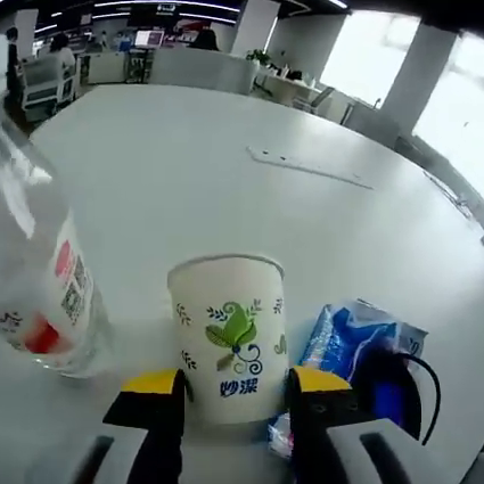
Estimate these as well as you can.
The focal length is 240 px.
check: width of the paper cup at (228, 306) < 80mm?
Yes
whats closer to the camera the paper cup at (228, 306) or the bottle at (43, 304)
The bottle
